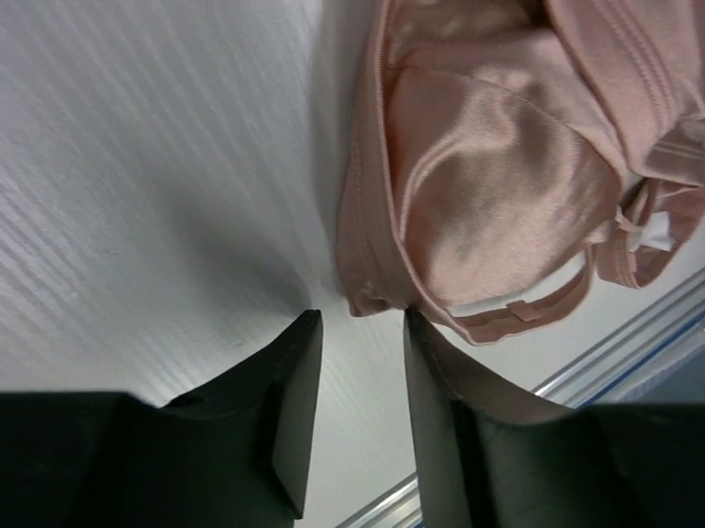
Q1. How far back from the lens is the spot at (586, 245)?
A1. 14.7 cm

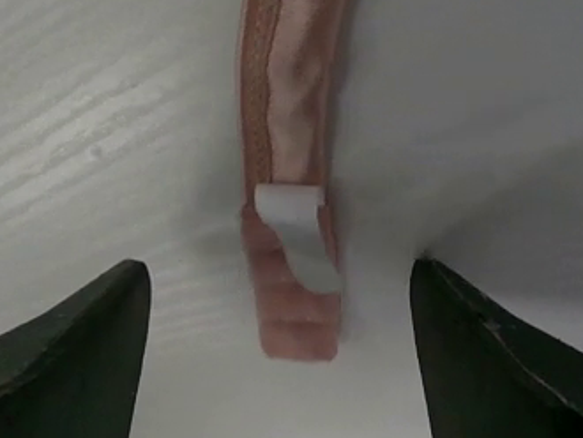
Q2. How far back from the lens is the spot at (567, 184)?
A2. 12.5 cm

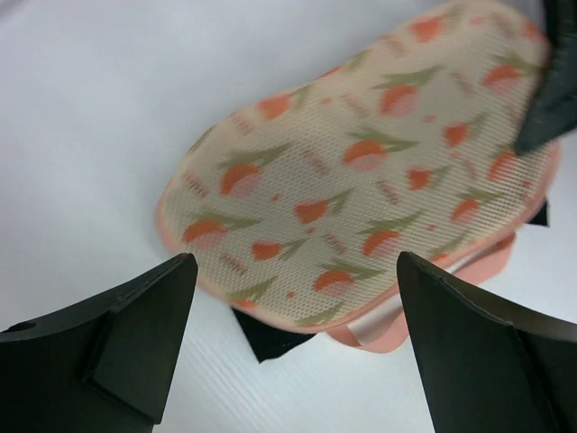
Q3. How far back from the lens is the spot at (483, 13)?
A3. 26.7 cm

